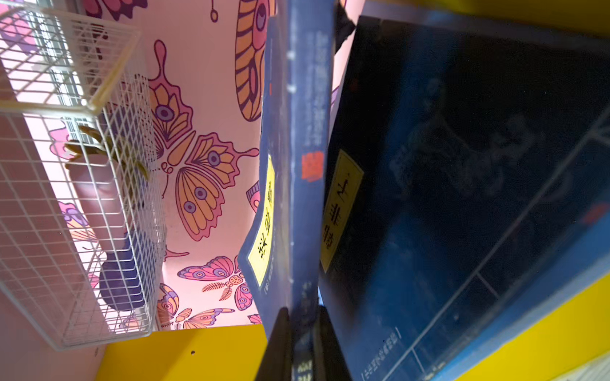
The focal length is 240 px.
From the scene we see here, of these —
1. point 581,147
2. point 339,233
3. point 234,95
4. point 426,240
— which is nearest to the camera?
point 581,147

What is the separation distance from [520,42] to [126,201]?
22.6 centimetres

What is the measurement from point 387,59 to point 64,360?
1.393 ft

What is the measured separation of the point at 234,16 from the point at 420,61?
0.722ft

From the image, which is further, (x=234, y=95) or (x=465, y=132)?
(x=234, y=95)

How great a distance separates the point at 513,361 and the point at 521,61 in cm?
22.8

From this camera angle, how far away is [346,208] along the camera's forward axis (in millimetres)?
170

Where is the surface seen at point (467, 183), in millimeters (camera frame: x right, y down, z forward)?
(60, -3, 92)

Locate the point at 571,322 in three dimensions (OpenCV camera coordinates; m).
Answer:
(0.178, 0.082, 0.171)

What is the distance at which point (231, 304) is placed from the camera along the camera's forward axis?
64.8cm

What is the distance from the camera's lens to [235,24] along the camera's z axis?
0.839 ft

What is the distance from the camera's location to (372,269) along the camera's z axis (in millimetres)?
142

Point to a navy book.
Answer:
(292, 148)

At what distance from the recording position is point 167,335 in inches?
16.47

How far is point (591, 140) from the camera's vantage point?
0.06m

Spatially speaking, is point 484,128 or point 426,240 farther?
point 426,240

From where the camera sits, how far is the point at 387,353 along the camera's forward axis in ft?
0.42

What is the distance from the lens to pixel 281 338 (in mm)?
77
